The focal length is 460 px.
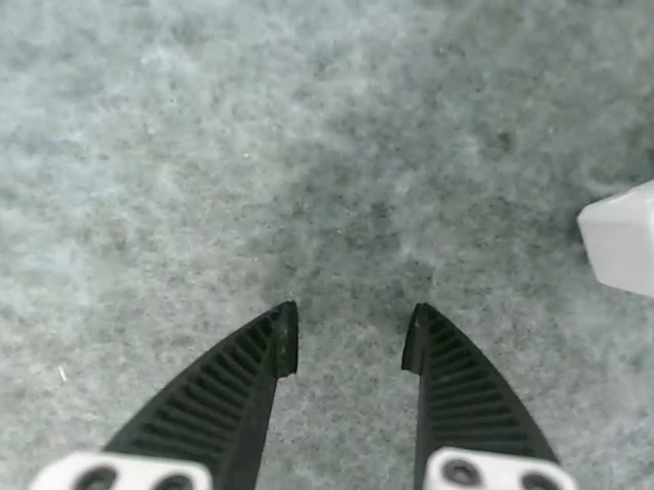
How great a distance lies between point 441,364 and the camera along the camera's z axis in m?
0.100

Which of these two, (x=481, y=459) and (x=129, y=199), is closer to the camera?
(x=481, y=459)

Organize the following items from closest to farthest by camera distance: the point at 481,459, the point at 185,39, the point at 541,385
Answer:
1. the point at 481,459
2. the point at 185,39
3. the point at 541,385

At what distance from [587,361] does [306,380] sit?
0.261ft

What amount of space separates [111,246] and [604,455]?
155mm

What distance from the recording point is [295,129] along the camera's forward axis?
0.114 meters

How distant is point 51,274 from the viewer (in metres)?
0.125

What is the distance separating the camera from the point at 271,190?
0.118 m

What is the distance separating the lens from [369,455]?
140 millimetres

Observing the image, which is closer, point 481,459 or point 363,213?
point 481,459

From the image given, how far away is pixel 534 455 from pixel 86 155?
0.382ft

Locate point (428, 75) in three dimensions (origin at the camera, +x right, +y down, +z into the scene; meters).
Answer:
(0.025, -0.039, 0.111)

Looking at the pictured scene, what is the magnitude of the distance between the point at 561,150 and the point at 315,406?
9.6cm

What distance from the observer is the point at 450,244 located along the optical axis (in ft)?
0.401

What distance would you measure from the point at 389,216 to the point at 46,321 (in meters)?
0.098

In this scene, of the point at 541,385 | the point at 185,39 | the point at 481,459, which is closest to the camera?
the point at 481,459

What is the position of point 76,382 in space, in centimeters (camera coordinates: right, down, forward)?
(-7.0, 4.1, 13.3)

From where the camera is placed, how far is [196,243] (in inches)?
4.82

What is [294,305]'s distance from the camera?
124 mm

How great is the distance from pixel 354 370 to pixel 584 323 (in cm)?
6.5

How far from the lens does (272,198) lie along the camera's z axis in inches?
4.69

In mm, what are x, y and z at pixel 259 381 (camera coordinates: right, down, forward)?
(-13, 29, 96)
